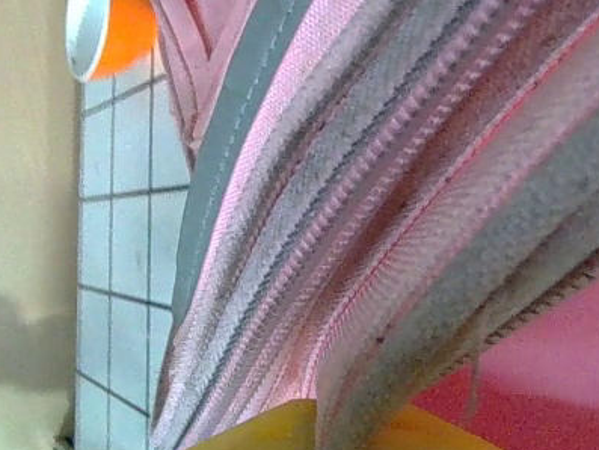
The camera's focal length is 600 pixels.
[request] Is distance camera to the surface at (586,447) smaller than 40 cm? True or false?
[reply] true
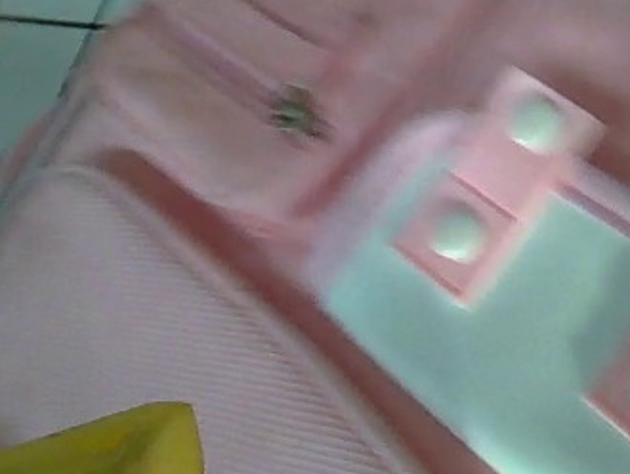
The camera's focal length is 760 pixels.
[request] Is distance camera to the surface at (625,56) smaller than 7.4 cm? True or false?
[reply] false
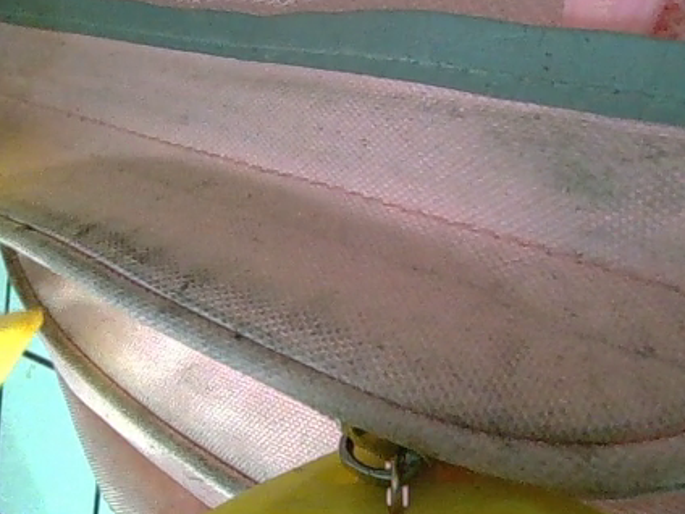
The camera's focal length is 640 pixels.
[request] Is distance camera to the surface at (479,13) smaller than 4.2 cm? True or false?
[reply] false
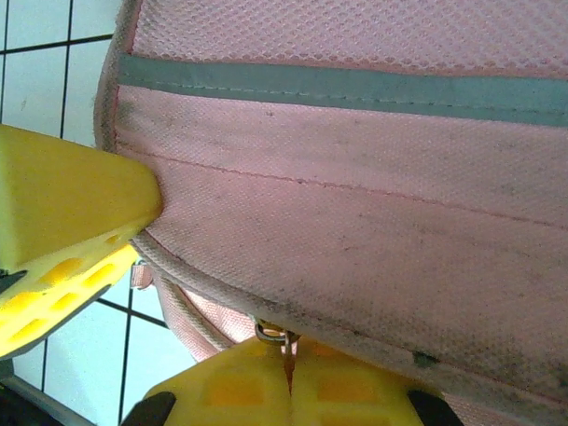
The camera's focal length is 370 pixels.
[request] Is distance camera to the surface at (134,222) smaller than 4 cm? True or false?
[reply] false
